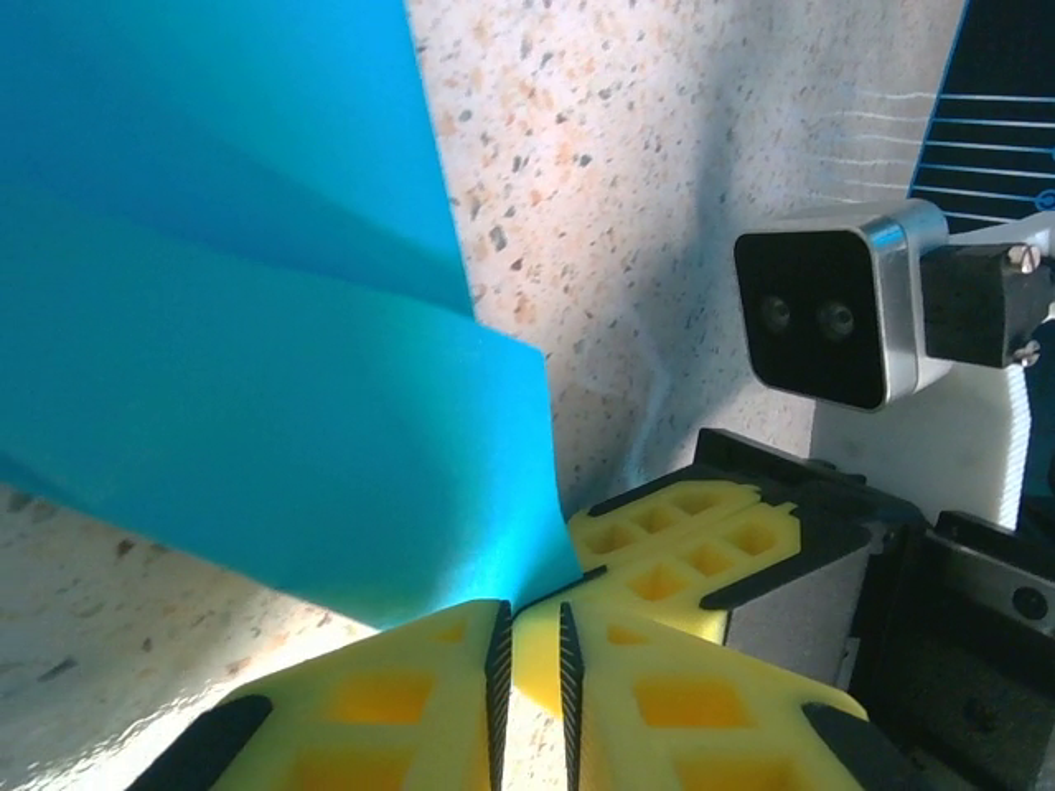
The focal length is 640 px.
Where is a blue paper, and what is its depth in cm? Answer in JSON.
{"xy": [338, 440], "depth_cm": 8.7}
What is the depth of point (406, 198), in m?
0.089
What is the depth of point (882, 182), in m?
0.390
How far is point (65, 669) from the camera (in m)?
0.070
